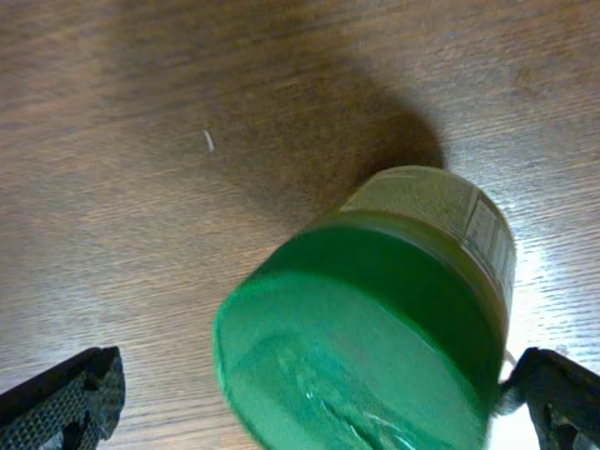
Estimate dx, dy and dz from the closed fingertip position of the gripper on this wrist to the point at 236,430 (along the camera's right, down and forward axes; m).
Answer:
(-0.038, 0.080, 0.131)

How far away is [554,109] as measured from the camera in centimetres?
14.3

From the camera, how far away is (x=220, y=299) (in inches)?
7.26

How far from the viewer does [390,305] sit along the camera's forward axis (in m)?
0.078

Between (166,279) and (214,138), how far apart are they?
0.225ft

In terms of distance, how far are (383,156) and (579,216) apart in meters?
0.087

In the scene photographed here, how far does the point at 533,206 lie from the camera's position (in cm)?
16.1

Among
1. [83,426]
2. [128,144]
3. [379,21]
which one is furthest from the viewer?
[128,144]

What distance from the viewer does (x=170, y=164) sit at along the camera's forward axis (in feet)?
0.510

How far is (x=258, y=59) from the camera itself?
138mm

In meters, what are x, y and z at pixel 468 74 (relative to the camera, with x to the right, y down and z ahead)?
(0.059, -0.052, 0.138)

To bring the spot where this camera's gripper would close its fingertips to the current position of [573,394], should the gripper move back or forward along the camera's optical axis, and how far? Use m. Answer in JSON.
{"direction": "back", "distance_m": 0.021}

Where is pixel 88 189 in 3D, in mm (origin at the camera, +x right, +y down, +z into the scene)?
(-83, -14, 161)

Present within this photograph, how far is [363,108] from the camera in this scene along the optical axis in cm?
14.4

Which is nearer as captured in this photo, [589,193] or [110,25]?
[110,25]

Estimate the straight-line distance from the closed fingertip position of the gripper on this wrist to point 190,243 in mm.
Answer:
95

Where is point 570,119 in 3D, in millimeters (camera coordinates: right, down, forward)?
(99, -39, 144)

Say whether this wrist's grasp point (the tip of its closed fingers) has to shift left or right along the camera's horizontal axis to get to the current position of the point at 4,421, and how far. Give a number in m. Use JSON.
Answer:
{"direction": "left", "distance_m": 0.050}

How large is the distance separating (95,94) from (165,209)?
4.8 cm

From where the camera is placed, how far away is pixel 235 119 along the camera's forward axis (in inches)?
5.80

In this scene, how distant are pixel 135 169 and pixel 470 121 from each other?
0.416 feet

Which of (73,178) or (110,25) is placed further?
(73,178)

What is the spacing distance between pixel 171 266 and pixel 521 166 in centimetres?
14.8

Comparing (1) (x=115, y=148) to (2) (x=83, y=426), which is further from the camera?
(1) (x=115, y=148)

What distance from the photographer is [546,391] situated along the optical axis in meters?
0.083

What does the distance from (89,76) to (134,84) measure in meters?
0.015

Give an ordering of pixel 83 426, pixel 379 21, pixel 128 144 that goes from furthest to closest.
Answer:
pixel 128 144, pixel 379 21, pixel 83 426
